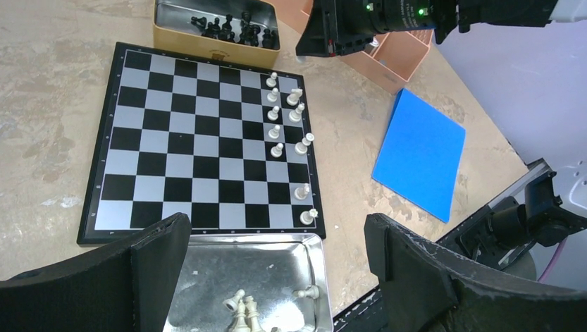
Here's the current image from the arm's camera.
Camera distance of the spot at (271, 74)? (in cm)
~49.9 cm
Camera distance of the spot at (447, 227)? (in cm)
~51.2 cm
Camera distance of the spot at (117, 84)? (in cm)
~39.4 cm
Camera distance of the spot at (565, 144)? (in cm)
~65.0 cm
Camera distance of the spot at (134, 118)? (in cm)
~38.2 cm
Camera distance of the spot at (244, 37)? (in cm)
~51.9 cm
